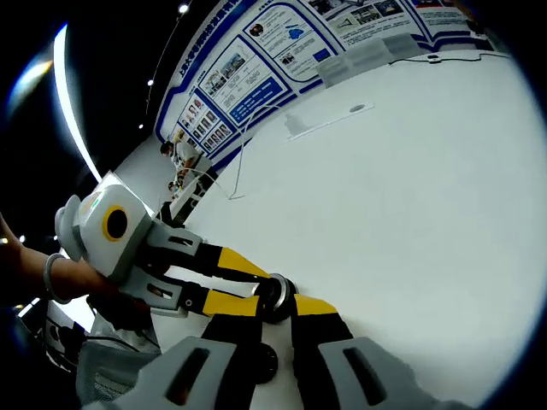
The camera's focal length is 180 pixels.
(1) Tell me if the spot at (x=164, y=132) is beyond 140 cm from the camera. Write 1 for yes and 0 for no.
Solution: 1
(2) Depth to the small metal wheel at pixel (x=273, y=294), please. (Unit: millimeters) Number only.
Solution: 136
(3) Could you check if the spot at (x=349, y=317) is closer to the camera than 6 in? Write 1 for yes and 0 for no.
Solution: 1
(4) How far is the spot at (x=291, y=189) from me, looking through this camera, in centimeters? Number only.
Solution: 28.2
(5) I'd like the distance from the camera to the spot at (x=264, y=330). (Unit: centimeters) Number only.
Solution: 13.6
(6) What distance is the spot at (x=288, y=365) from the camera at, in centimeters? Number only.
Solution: 10.0
